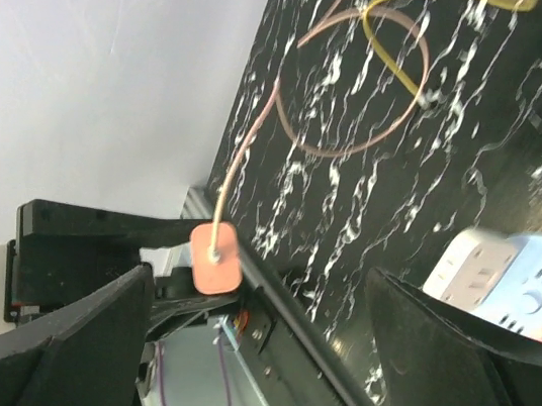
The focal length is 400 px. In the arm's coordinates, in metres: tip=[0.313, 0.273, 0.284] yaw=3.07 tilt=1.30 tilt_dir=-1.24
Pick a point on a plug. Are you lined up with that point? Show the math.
Plug: pixel (478, 256)
Spot straight below the gripper: (531, 285)
Gap right in the picture: about -0.014 m
Gap up in the picture: about 0.020 m
Picture right, in the arm's axes = (cos(yaw), sin(yaw)) = (cos(3.07), sin(3.07)) = (-0.997, 0.072)
Picture up, in the arm's axes = (-sin(yaw), cos(yaw)) = (-0.072, -0.997)
Move = gap right * picture right + gap up * picture up = -0.014 * (-0.997, 0.072) + 0.020 * (-0.072, -0.997) = (0.013, -0.021) m
New position = tip + move = (0.313, 0.273) + (0.013, -0.021) = (0.326, 0.252) m
Length of the move = sqrt(0.013^2 + (-0.021)^2) = 0.025 m
Lined up (within 0.02 m)? 0.025 >= 0.02, so no
